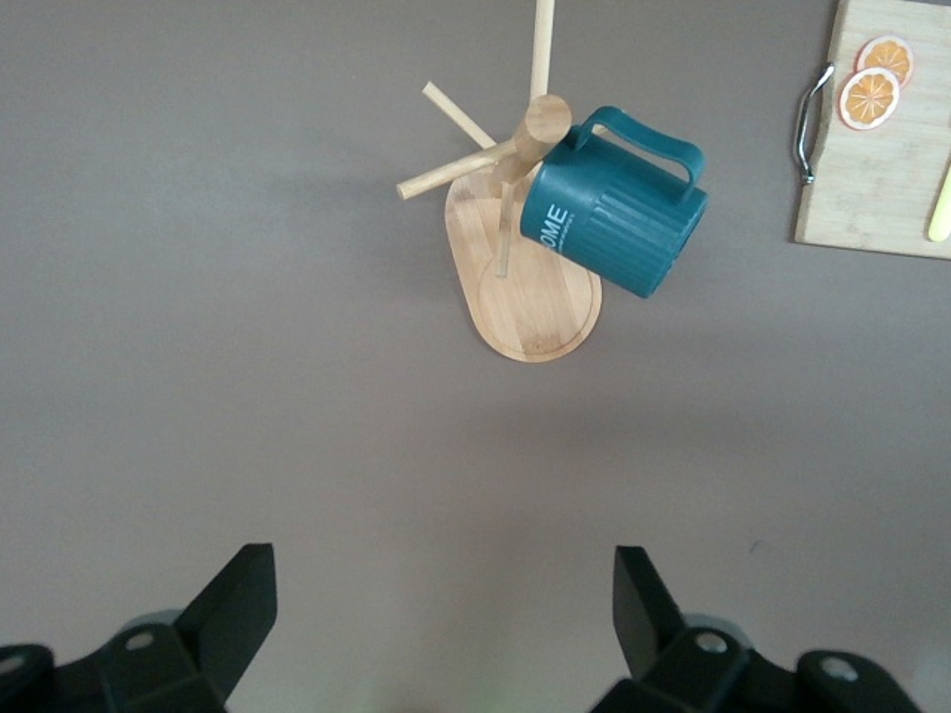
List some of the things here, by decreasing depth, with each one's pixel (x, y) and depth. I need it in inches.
1. wooden cutting board: [546, 305]; 23.5 in
2. wooden mug tree: [529, 303]; 23.5 in
3. wooden cutting board: [877, 190]; 23.3 in
4. orange slice: [868, 98]; 22.4 in
5. orange slice: [893, 54]; 22.2 in
6. teal mug: [614, 213]; 13.5 in

